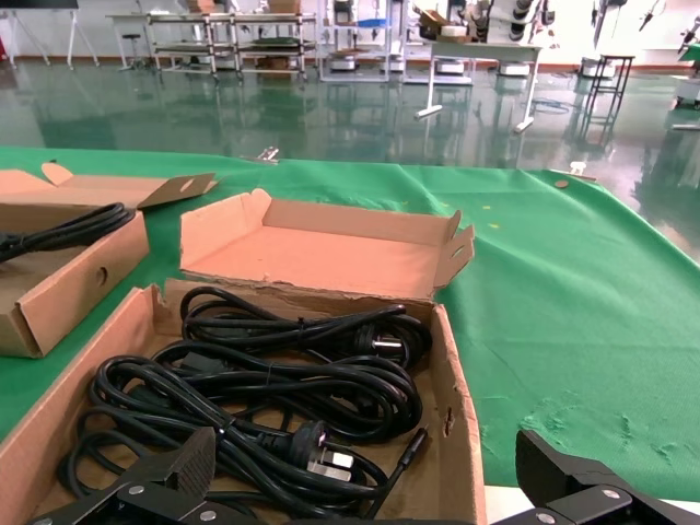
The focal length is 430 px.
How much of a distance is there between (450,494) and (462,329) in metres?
0.16

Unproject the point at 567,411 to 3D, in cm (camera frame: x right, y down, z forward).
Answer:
(14.9, 10.2, 29.5)

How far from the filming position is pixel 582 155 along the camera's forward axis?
2864mm

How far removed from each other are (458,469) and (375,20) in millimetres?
5031

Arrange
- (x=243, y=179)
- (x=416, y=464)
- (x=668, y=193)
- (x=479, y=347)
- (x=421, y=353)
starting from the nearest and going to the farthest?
1. (x=416, y=464)
2. (x=421, y=353)
3. (x=479, y=347)
4. (x=243, y=179)
5. (x=668, y=193)

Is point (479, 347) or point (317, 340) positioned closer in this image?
point (317, 340)

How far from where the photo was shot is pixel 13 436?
0.23 metres

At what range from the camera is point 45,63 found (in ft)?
17.98

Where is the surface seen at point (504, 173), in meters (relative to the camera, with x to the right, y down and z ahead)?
(0.247, -0.148, 0.693)

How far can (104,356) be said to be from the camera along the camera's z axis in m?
0.29

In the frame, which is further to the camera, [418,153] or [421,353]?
[418,153]

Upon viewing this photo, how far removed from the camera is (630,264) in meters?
0.46

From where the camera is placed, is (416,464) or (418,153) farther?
(418,153)

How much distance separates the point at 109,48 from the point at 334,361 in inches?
253.42

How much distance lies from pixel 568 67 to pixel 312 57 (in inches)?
109.67

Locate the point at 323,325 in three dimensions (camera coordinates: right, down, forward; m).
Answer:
(-0.021, 0.044, 0.314)

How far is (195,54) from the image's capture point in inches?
199.09

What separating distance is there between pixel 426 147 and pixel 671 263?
2680mm

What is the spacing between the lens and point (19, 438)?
0.23 meters

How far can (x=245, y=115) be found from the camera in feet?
12.20

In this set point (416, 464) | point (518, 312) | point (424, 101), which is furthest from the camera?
point (424, 101)

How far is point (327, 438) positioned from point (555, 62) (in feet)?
16.82

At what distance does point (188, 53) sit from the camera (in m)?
5.05
